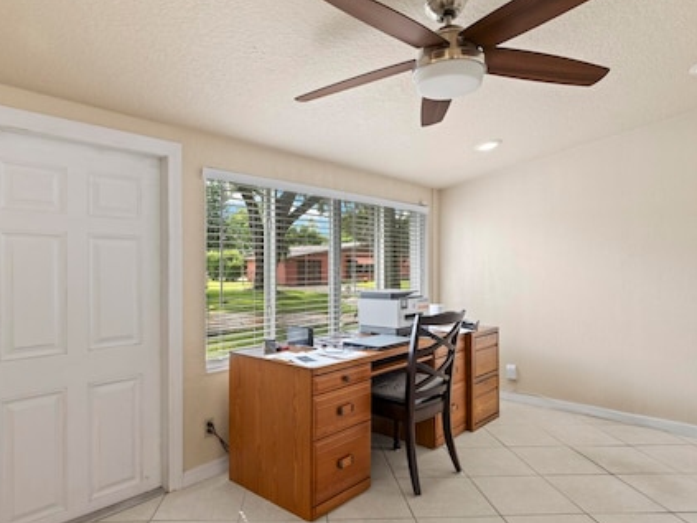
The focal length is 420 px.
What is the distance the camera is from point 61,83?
1.78 m

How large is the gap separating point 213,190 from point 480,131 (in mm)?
1942

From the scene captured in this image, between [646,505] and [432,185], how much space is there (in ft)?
10.2

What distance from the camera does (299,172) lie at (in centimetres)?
311

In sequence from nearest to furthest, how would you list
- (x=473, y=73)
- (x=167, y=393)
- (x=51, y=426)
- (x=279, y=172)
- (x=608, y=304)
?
(x=473, y=73)
(x=51, y=426)
(x=167, y=393)
(x=279, y=172)
(x=608, y=304)

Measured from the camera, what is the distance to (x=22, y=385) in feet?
5.85

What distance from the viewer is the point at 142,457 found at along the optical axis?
7.19 feet

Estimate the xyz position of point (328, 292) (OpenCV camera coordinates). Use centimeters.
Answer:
(-19, 26, 342)

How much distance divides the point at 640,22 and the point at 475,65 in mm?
1106

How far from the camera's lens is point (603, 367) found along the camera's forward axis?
3.70 m

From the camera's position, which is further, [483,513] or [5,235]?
[483,513]

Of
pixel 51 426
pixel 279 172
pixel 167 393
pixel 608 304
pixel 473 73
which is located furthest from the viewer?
pixel 608 304

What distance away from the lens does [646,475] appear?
2.67m

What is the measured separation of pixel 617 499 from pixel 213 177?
2.93m

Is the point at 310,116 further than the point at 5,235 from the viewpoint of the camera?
Yes

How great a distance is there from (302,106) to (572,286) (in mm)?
2887

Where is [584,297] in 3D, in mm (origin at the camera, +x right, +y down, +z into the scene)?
(1988, 322, 3809)

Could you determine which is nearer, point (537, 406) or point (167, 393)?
point (167, 393)

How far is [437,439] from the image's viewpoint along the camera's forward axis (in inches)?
118

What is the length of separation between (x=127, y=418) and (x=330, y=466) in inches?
44.9

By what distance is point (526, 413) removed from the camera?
378 cm

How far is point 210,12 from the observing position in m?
1.51

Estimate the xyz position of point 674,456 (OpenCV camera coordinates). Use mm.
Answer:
(2139, 1302, 2975)
